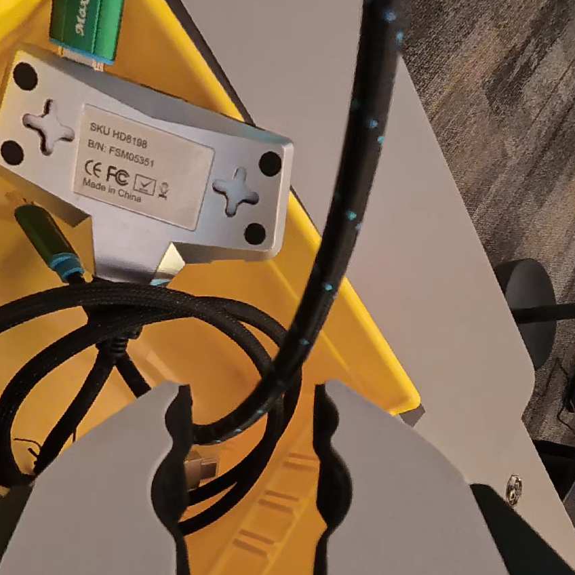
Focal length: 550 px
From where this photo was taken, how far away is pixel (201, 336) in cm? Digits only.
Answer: 29.8
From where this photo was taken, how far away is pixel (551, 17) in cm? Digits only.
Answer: 231.1
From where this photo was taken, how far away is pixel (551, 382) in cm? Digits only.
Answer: 210.3
